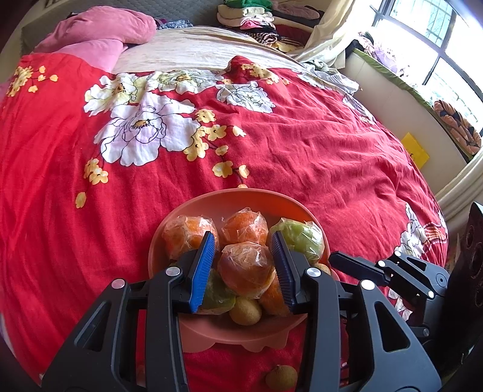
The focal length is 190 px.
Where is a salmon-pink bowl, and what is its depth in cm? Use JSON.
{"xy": [200, 332], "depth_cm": 10.5}
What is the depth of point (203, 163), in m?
0.19
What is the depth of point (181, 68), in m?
0.38
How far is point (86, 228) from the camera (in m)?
0.12
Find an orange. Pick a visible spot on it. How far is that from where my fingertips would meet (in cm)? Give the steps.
Where the fingertips would meet: at (240, 241), depth ≈ 13.1 cm
Orange: at (247, 225), depth ≈ 14.0 cm
Ahead = object depth − fingertip depth = 14.0 − 13.1 = 0.9 cm
Right of the fingertips ≈ 0.5 cm
Down from the fingertips ≈ -1.0 cm
Distance = √(ahead² + right² + down²) = √(0.9² + 0.5² + (-1.0)²) = 1.4 cm
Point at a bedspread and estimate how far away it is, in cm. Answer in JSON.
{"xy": [101, 153], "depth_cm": 17.0}
